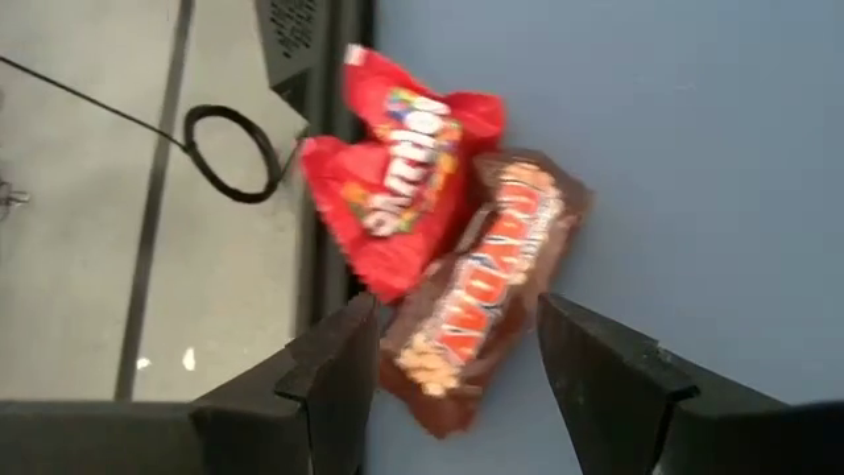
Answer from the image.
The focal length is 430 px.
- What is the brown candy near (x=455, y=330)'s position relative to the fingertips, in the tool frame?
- Left by 2 mm, down by 7 mm, forward by 5 mm.
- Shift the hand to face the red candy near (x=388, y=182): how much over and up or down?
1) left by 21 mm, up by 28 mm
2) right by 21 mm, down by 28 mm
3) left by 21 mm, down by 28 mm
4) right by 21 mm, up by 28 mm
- 1
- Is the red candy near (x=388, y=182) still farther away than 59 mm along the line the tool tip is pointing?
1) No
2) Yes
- 1
